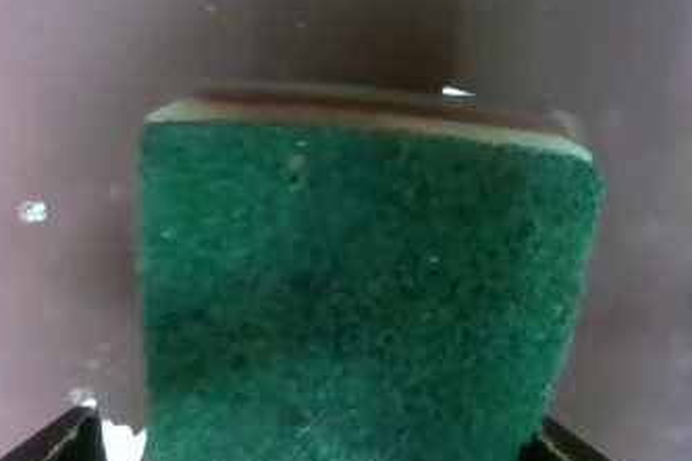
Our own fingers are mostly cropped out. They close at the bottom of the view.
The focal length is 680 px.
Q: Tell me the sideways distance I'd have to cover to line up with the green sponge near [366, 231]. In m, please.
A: 0.008 metres right.
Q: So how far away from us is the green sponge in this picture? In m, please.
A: 0.078 metres.
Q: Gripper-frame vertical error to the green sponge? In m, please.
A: 0.035 metres up.
